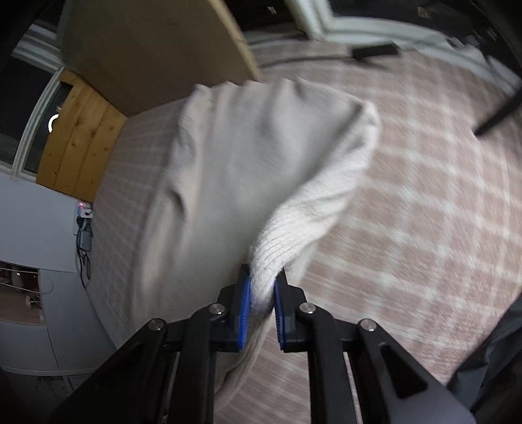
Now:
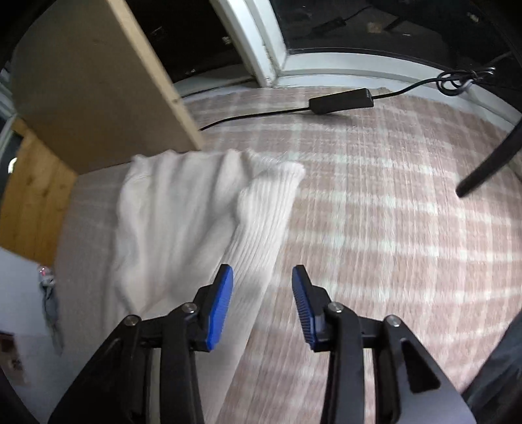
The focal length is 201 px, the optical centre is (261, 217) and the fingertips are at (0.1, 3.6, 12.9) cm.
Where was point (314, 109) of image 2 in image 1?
[354, 56]
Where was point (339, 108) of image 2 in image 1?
[372, 54]
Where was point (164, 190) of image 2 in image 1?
[225, 110]
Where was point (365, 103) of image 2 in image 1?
[397, 54]
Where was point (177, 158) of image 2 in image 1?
[237, 87]
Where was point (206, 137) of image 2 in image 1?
[262, 73]
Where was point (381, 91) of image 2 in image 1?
[408, 49]
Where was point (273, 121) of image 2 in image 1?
[320, 64]
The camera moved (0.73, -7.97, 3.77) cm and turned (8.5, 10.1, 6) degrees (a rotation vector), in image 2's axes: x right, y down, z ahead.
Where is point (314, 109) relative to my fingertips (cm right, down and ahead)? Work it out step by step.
Same point in image 1: (354, 56)
Lens distortion: too large to triangulate
Depth by eye ≈ 19.8 cm
Right of the camera ≈ 6.0 cm
Down from the camera ≈ -12.2 cm
From the fingertips = (right, down, depth) - fingertips = (6.0, -12.2, 19.8) - (0.1, 3.6, 12.9) = (5.9, -15.8, 6.9) cm
Would the fingertips close on that exact spot? no
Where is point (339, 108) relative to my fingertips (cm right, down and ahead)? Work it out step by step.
Same point in image 1: (372, 54)
Lens distortion: too large to triangulate
Depth by eye ≈ 18.4 cm
Right of the camera ≈ 8.5 cm
Down from the camera ≈ -11.9 cm
From the fingertips = (right, down, depth) - fingertips = (8.5, -11.9, 18.4) - (0.1, 3.6, 12.9) = (8.4, -15.5, 5.5) cm
Would the fingertips close on that exact spot? no
